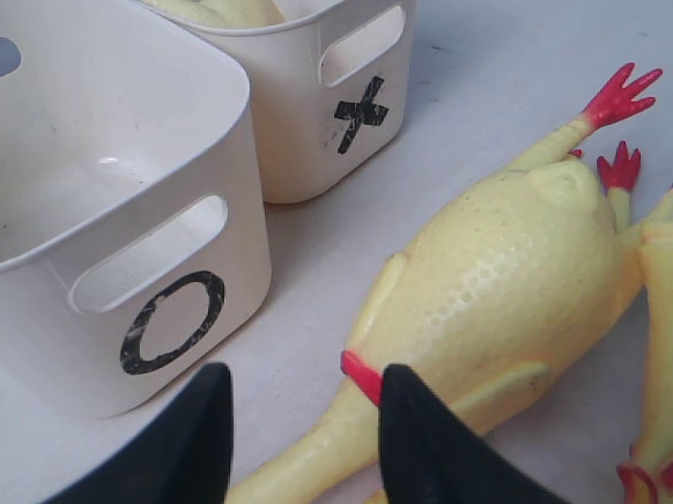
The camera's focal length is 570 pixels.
Prompt: Estimate the gripper-frame move that brings the fingertips to the red chicken feet at <615, 104>. No need to be exact.
Response: 6 in right, then 2 in up, then 8 in forward.

